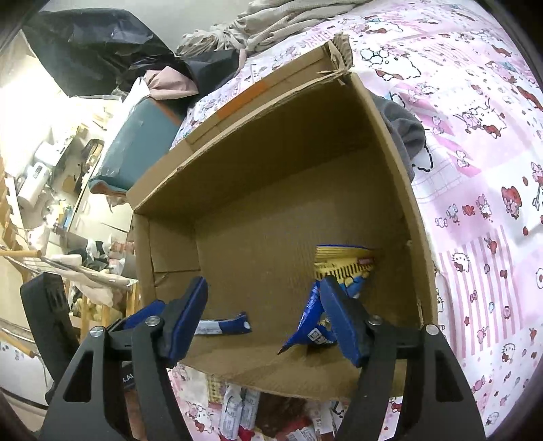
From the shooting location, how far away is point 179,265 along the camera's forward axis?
10.85 inches

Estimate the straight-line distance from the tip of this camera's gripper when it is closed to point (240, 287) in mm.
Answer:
131

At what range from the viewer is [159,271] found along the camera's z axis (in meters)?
0.247

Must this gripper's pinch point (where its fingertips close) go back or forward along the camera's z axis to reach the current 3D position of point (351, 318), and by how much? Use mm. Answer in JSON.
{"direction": "back", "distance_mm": 52}

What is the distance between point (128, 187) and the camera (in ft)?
1.607

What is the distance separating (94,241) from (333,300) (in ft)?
8.619

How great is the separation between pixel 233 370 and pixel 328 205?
177 mm

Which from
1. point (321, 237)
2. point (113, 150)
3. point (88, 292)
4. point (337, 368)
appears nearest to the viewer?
point (337, 368)

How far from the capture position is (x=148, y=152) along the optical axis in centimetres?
57.8

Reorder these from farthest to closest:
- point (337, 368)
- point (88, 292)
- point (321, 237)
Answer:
point (88, 292)
point (321, 237)
point (337, 368)

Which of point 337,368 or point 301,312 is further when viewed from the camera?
point 301,312

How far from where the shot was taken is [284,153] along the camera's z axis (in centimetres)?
17.6

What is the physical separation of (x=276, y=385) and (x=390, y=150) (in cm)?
15.8

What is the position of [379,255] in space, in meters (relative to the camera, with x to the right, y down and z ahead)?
(0.103, 0.027, 0.164)

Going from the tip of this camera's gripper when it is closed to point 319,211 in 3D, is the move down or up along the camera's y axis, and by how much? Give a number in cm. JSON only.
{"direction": "up", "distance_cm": 5.1}

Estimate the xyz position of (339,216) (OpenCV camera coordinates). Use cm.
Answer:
(7.3, -0.8, 18.9)

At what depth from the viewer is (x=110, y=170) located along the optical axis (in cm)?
44.4

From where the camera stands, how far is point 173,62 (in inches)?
28.16

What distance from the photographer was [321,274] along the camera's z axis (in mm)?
148

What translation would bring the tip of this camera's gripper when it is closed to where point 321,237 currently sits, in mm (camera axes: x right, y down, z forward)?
(56, -25, 69)

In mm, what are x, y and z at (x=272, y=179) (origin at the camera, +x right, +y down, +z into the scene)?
(10, -50, 225)

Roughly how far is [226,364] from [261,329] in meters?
0.072

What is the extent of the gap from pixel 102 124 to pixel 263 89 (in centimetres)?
317.8

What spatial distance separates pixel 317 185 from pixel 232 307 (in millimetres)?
182

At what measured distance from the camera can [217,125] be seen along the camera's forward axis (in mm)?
316

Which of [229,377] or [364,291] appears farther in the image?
[364,291]

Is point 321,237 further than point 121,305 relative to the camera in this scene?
No
